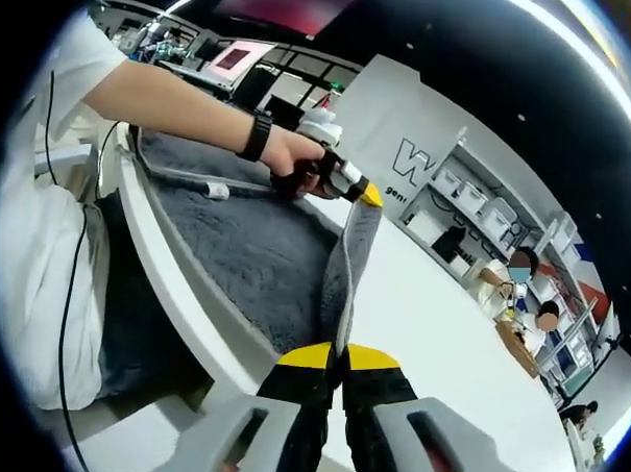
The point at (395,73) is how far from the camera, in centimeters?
234.8 cm.

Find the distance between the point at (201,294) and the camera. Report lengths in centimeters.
13.3 cm.

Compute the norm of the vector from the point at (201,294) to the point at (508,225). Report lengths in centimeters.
252.4 cm.

